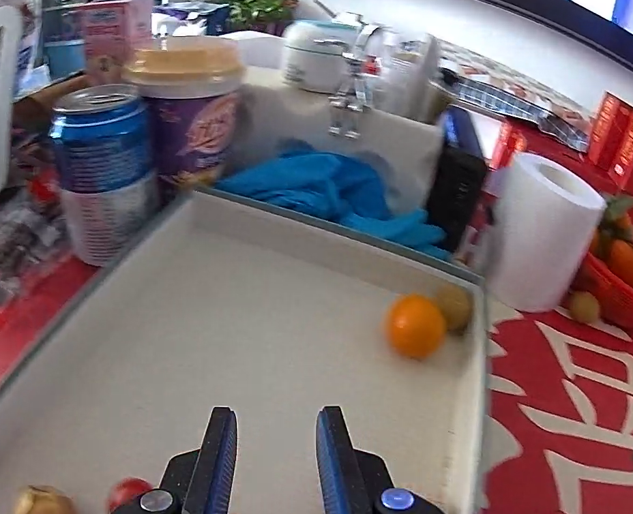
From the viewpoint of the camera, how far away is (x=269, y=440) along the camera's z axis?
181 mm

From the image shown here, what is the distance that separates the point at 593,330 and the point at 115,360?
1.176 feet

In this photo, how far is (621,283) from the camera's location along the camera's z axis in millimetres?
268

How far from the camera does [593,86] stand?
4.882ft

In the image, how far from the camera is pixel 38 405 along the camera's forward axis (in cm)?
15.9

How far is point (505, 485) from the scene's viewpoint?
0.181 metres

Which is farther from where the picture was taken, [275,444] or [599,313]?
[599,313]

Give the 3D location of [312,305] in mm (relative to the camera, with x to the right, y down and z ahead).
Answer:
(-3, 30, 257)

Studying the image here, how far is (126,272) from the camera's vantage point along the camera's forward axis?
22.2 centimetres

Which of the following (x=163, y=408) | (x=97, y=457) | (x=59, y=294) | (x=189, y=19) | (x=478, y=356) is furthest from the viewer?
(x=189, y=19)

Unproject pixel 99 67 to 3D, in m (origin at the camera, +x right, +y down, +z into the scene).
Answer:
(-0.155, -0.148, 0.260)

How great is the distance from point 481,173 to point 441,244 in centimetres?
6.7

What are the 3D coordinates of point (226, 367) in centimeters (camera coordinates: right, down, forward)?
(-4.7, 5.7, 20.9)

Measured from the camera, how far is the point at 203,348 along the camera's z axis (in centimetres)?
21.6

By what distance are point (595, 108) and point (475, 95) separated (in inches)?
27.53

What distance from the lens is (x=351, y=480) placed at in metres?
0.081

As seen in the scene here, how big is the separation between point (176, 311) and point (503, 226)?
0.230 meters

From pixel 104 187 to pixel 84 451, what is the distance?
14.7 centimetres

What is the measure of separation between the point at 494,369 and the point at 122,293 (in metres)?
0.232

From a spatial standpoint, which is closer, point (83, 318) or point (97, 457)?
point (97, 457)

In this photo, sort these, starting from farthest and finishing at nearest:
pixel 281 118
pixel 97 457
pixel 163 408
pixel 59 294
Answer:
1. pixel 281 118
2. pixel 59 294
3. pixel 163 408
4. pixel 97 457

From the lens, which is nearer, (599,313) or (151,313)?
(151,313)

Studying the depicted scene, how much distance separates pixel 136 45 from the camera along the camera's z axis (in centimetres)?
25.0
